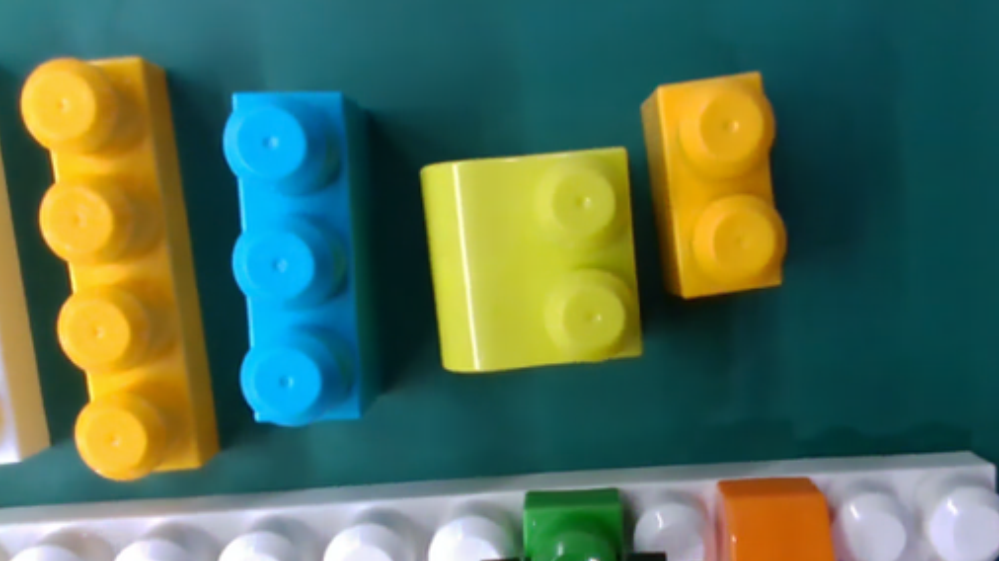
Of the pair the green block and the orange brick at (776,518), the one farther out is the orange brick.
In real life, the yellow brick at (91,103) is about 0.12 m long.
